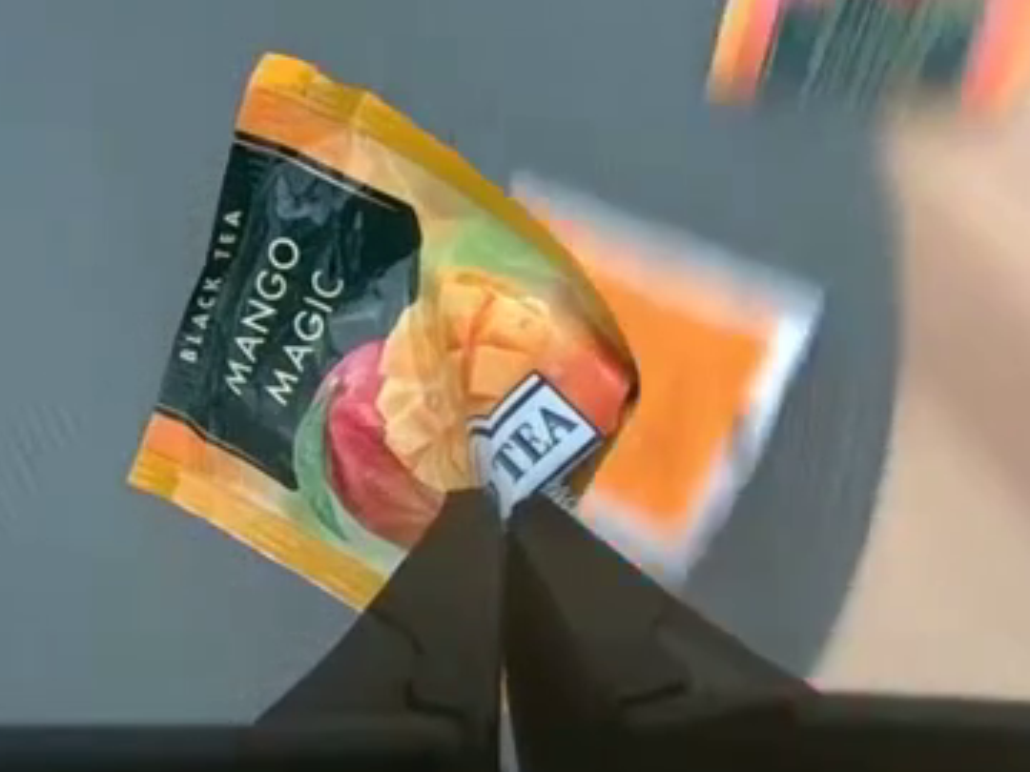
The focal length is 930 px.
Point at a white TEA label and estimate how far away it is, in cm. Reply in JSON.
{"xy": [533, 436], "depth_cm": 11.4}
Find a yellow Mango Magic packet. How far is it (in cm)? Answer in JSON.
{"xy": [367, 344], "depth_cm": 12.4}
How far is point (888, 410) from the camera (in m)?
0.204
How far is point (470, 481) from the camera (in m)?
0.116
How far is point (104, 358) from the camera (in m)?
0.281
